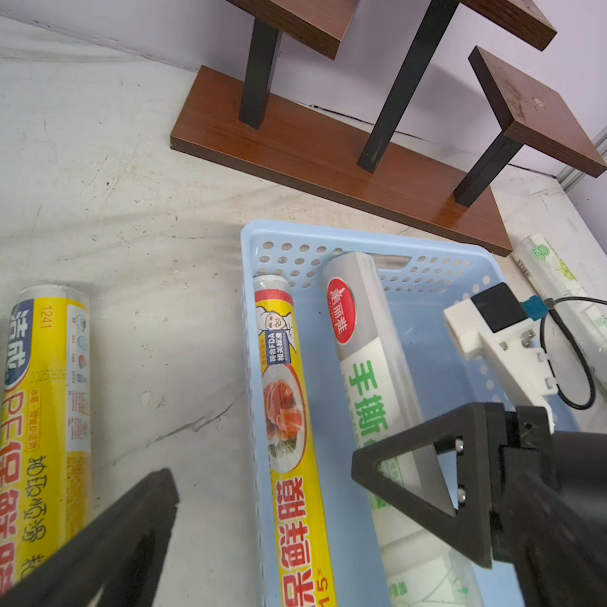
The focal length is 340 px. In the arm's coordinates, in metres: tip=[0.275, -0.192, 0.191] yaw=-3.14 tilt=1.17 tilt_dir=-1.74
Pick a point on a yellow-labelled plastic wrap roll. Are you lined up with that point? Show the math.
Yellow-labelled plastic wrap roll: pixel (43, 475)
Where the gripper would land, going straight down: (269, 533)
Gap right in the picture: about -0.112 m
Gap up in the picture: about 0.023 m
Picture right, in the arm's axes = (cos(yaw), sin(yaw)) = (cos(-3.14), sin(-3.14)) = (-1.000, -0.002)
Picture up, in the arm's axes = (-sin(yaw), cos(yaw)) = (0.002, -1.000)
Move = gap right * picture right + gap up * picture up = -0.112 * (-1.000, -0.002) + 0.023 * (0.002, -1.000) = (0.112, -0.023) m
New position = tip + move = (0.275, -0.192) + (0.112, -0.023) = (0.387, -0.215) m
Distance to move = sqrt(0.112^2 + (-0.023)^2) = 0.114 m
Lined up (within 0.02 m)? 0.114 >= 0.02, so no
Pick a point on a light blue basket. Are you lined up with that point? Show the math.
Light blue basket: pixel (438, 272)
Where the gripper would land, going straight down: (269, 533)
Gap right in the picture: about 0.148 m
Gap up in the picture: about 0.221 m
Picture right, in the arm's axes = (cos(yaw), sin(yaw)) = (cos(-3.14), sin(-3.14)) = (-1.000, -0.002)
Picture up, in the arm's axes = (-sin(yaw), cos(yaw)) = (0.002, -1.000)
Move = gap right * picture right + gap up * picture up = 0.148 * (-1.000, -0.002) + 0.221 * (0.002, -1.000) = (-0.148, -0.221) m
New position = tip + move = (0.275, -0.192) + (-0.148, -0.221) = (0.127, -0.413) m
Distance to move = sqrt((-0.148)^2 + (-0.221)^2) = 0.266 m
Lined up (within 0.02 m)? 0.266 >= 0.02, so no
